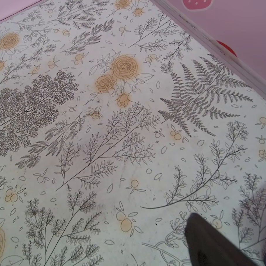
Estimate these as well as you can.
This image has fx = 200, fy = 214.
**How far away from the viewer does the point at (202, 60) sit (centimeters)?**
31.3 cm.

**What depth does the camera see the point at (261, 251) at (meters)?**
0.233 m.

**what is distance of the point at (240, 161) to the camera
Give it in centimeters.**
26.3 cm.

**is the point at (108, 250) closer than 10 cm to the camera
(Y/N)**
N.

